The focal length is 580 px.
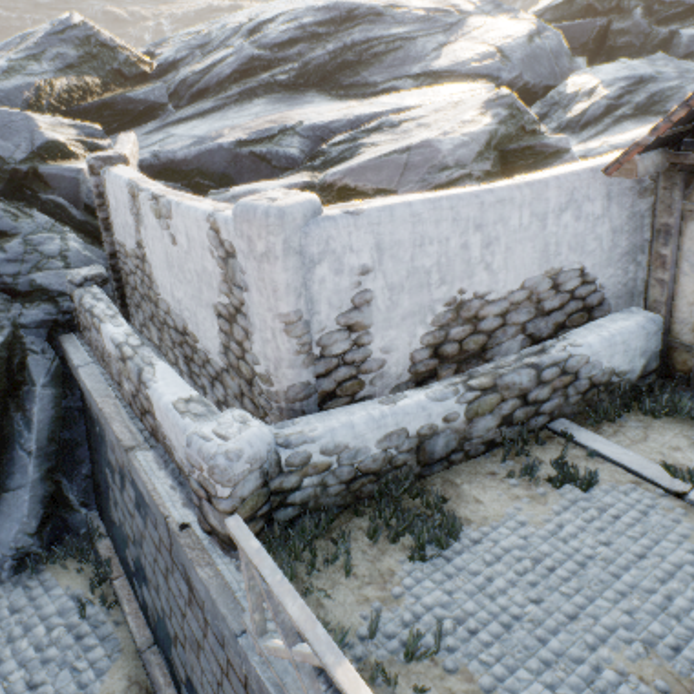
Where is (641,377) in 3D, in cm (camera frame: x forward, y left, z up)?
(803, -374, -30)

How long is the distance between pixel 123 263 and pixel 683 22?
20545 mm

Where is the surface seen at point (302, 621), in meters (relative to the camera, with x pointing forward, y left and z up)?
(4.00, 0.31, -1.68)

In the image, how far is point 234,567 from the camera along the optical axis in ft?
19.3

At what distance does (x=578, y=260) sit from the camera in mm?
7449

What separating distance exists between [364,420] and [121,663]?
562cm

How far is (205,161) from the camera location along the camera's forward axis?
1381 centimetres

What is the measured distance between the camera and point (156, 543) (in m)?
7.96

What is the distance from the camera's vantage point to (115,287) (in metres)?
10.7

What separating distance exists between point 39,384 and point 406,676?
8263mm

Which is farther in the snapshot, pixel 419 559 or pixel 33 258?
pixel 33 258

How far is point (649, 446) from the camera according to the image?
7.19 m

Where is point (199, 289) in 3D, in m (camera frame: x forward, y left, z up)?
(7.31, 1.90, 0.77)

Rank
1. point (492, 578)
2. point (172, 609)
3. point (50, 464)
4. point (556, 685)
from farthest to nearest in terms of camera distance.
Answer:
point (50, 464) → point (172, 609) → point (492, 578) → point (556, 685)

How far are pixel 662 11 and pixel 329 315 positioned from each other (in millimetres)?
21549

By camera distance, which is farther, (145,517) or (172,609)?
(145,517)

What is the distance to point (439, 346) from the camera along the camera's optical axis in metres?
6.95

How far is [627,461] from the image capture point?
272 inches

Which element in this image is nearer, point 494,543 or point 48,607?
point 494,543

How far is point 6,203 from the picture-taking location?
11.5 metres

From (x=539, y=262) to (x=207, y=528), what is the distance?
189 inches

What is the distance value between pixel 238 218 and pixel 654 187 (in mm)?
5111

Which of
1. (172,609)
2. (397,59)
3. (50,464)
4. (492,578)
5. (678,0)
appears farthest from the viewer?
(678,0)
